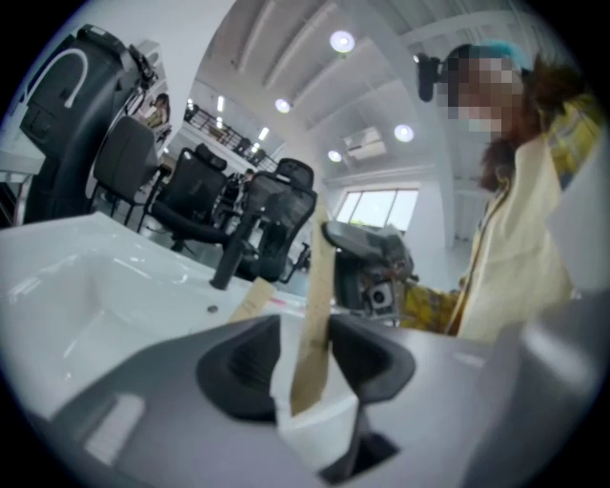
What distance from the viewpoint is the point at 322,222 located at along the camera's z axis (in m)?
0.152

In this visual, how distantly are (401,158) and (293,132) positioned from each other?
4164mm

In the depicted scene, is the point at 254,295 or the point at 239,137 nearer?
the point at 254,295

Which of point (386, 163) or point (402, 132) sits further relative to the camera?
point (386, 163)

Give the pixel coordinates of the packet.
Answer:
(312, 315)

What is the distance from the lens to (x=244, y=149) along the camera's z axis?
467.5 cm

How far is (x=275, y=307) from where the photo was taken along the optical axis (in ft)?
1.152

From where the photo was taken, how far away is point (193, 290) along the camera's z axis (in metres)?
0.226

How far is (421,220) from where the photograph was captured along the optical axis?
3139mm

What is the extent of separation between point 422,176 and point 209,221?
5.348 metres

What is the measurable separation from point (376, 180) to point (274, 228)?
537.7 cm

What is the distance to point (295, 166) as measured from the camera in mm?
849

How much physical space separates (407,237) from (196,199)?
4264mm

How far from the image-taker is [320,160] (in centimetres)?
567.3

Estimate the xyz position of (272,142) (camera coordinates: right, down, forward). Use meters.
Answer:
(-1.361, -4.019, 4.920)

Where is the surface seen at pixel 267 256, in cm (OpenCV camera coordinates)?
(-25.1, 8.7, 90.1)

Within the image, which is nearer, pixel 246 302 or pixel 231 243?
pixel 246 302

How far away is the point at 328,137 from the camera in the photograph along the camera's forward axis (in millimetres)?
4962
